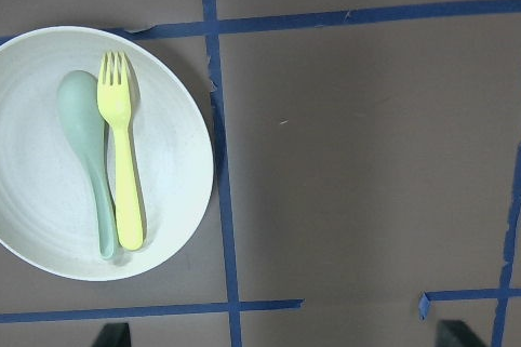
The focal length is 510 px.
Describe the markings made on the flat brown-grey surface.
Strips of blue tape form straight lines that cross each other on the surface.

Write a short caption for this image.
A yellow fork and a pale green spoon rest side by side on a white plate.

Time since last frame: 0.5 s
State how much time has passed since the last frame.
0.5 s have passed since the last frame.

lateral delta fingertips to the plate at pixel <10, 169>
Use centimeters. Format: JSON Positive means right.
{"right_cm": -20.6}

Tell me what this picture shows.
A white plate holding a pale green spoon and a yellow fork sits at the left of a brown-grey surface marked with blue tape.

